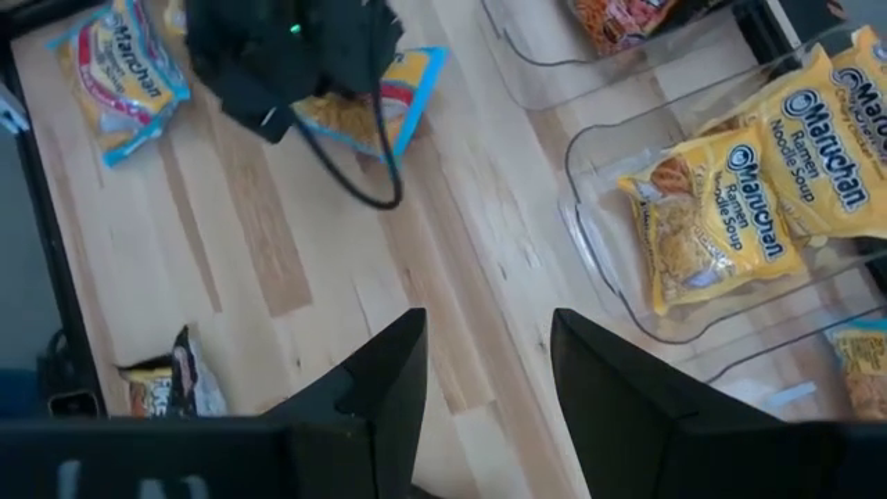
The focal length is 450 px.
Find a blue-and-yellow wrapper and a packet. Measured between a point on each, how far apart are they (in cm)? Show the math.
Blue-and-yellow wrapper: pixel (337, 117), depth: about 41.3 cm
Packet: pixel (121, 74), depth: about 42.7 cm
Gap across the image: about 22.0 cm
Depth gap = 42.7 - 41.3 = 1.4 cm
Distance = sqrt(gap across the image^2 + depth gap^2) = sqrt(22.0^2 + 1.4^2) = 22.0 cm
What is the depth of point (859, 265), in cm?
40.3
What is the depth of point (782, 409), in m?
0.40
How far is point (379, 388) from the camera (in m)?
0.07
